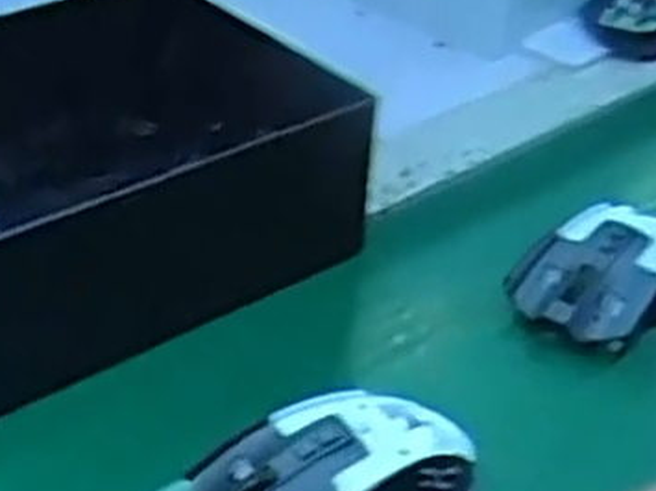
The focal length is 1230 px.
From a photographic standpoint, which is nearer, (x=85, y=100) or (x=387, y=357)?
(x=387, y=357)

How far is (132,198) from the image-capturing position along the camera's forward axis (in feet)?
1.596

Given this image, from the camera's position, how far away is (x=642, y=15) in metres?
0.815

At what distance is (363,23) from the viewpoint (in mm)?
843

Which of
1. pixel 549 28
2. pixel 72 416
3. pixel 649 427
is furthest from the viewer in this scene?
pixel 549 28

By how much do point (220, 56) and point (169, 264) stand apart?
0.146 m

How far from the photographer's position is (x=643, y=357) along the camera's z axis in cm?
56.1

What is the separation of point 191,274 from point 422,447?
145 millimetres

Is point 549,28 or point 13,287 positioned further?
point 549,28

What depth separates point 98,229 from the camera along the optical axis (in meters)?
0.495

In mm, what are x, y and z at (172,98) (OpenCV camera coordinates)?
(-84, -80, 659)

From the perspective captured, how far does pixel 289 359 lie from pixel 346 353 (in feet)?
0.090

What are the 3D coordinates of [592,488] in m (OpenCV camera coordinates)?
(0.125, 0.115, 0.591)

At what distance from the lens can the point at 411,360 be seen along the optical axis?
561 mm

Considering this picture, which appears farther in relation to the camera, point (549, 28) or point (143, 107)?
point (549, 28)

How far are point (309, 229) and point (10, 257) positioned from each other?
0.518ft

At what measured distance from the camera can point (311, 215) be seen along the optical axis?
0.569m

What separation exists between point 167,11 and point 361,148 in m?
0.131

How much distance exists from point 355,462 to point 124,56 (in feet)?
0.939

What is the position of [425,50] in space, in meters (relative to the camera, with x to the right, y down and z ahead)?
(0.065, -0.129, 0.820)

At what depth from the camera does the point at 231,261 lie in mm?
555

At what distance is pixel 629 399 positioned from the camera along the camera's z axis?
0.569m

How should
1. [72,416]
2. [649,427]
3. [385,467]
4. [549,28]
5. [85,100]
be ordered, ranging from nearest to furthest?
[385,467] → [72,416] → [649,427] → [85,100] → [549,28]
